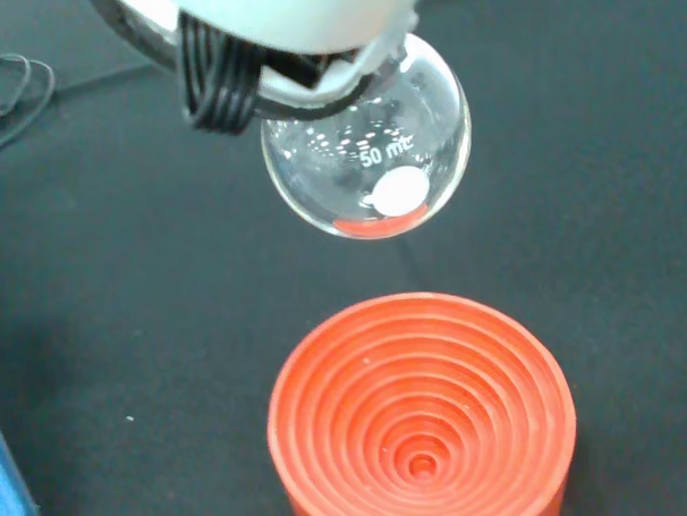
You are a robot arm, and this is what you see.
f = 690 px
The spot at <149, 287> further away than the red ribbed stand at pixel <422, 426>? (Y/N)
Y
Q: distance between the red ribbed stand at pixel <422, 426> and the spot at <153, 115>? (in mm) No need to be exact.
301
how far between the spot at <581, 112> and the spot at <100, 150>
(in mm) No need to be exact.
294
